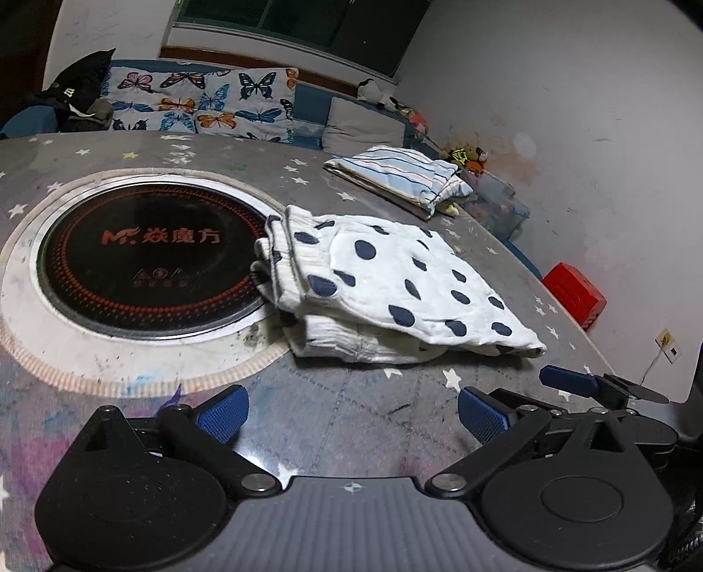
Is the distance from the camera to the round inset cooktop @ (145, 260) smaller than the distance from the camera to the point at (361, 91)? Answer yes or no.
yes
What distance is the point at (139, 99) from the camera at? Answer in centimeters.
about 113.0 cm
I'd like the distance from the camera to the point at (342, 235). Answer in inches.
about 10.5 in
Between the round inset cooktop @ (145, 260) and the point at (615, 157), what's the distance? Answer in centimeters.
about 197.4 cm
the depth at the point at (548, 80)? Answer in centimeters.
about 138.9 cm
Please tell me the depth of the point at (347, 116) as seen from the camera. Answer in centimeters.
about 183.4 cm
